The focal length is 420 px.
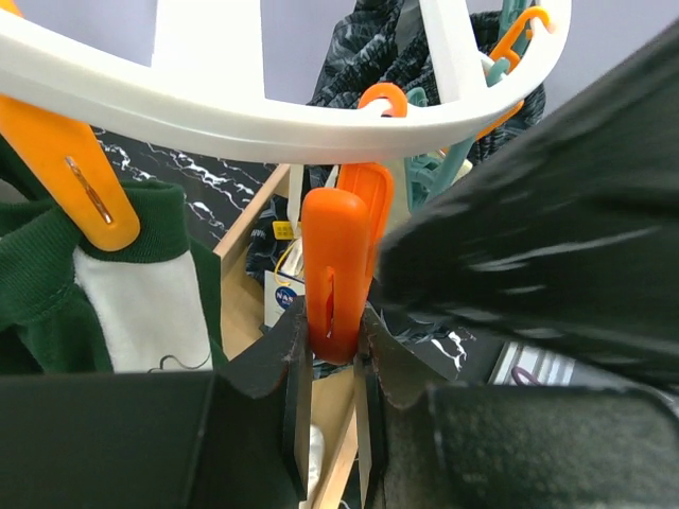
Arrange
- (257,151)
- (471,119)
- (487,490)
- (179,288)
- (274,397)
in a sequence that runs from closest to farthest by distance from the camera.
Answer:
(487,490) < (274,397) < (257,151) < (471,119) < (179,288)

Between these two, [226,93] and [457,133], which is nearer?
[226,93]

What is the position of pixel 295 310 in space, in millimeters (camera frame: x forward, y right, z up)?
(127, -14, -16)

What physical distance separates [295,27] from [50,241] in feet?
1.865

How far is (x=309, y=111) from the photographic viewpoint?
0.085m

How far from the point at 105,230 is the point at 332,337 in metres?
0.071

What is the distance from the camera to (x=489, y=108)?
0.384 feet

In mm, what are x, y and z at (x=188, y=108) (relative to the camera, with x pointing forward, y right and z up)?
(74, -28, 27)

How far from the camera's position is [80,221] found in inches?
4.38

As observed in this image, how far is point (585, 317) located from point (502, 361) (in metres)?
0.536

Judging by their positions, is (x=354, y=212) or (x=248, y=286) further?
(x=248, y=286)

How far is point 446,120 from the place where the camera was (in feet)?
0.352

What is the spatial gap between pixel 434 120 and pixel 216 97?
56mm

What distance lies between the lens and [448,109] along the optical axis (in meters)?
0.110

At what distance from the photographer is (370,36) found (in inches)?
8.40

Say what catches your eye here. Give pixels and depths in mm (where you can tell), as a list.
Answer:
- dark green-and-white garment (42,276)
- orange peg (337,266): 98 mm

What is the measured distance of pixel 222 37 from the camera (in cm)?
9.0

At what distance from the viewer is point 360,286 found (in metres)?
0.103
